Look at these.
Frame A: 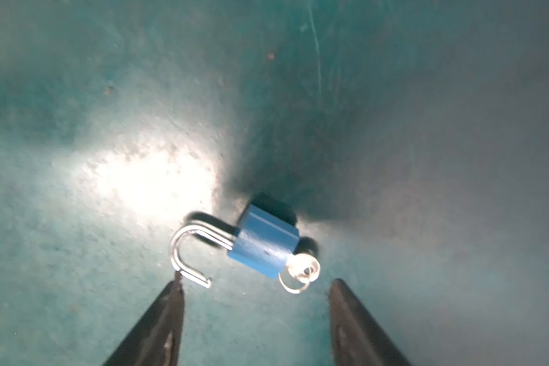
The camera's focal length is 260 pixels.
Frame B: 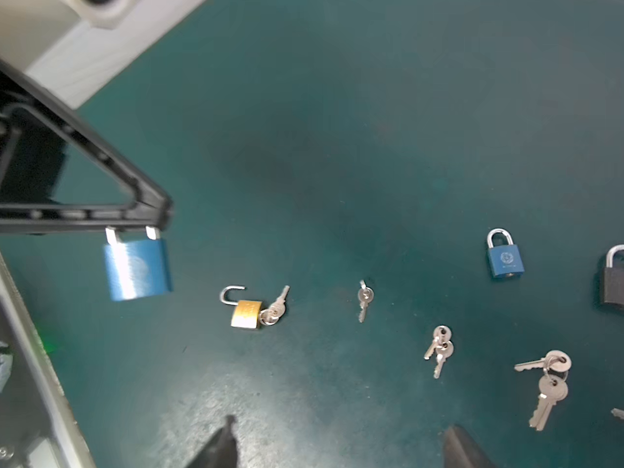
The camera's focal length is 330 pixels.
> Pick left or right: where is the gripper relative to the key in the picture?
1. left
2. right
1
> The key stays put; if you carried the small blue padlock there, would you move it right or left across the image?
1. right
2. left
1
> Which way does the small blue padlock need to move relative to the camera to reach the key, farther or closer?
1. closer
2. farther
2
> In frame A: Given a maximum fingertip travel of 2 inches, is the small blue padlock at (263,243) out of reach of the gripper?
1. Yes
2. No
2
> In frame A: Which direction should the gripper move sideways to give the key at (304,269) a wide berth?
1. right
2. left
2
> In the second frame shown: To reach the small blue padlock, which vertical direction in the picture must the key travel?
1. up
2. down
1
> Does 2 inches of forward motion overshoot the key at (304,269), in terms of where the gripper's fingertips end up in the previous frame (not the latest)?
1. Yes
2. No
1
